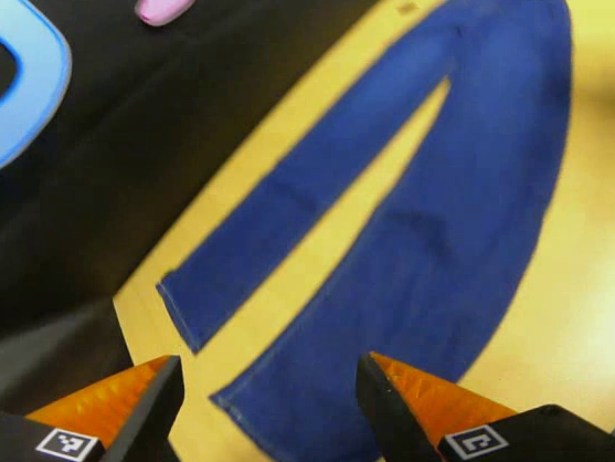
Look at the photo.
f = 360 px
How far from the camera would you say point <394, 229> is? Report lengths in centimetres. Number only. Answer: 38.2
How far does the camera sit from point <155, 122>? Report lengths in centimetres. Number only. Answer: 52.2
Tell me how far it is between point <50, 389> and point <394, 229>. Report lengths in centimetres. Number only. Answer: 62.8
